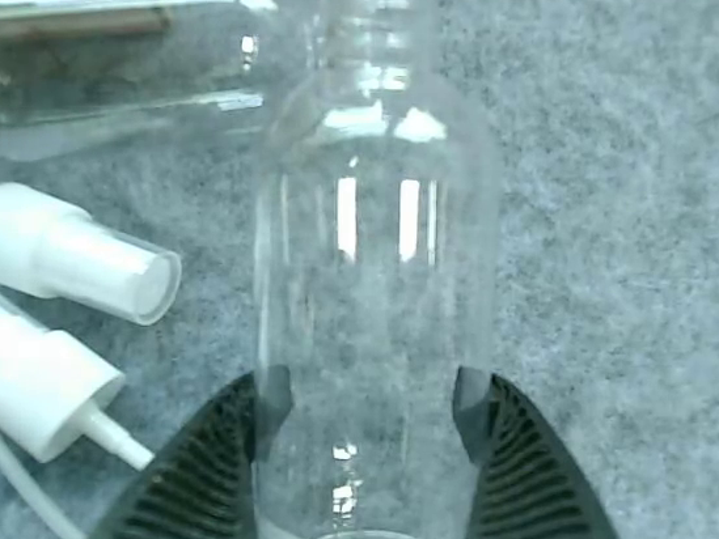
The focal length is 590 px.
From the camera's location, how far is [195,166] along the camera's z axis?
0.499 ft

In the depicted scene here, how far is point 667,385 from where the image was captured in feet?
0.460

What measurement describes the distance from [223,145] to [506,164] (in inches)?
2.89

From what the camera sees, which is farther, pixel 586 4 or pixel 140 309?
pixel 586 4

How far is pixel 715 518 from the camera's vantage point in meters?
0.133

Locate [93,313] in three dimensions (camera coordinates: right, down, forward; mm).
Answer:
(-62, 10, 142)

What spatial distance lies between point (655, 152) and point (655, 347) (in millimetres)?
53

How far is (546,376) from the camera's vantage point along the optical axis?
140mm

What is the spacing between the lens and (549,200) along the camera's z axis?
0.497 feet

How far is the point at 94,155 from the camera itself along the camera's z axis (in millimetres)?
152

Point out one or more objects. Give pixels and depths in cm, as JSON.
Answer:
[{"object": "loose spray tops", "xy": [50, 382], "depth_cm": 12.6}]

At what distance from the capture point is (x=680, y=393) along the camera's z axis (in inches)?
5.51

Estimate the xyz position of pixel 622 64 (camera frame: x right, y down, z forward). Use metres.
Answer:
(0.074, -0.057, 0.163)

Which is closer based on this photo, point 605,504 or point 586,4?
point 605,504

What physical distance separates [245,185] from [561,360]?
0.294 feet

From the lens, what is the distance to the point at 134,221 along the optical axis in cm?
14.8

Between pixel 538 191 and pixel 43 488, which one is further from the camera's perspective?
pixel 538 191

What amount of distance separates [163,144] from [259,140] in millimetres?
24
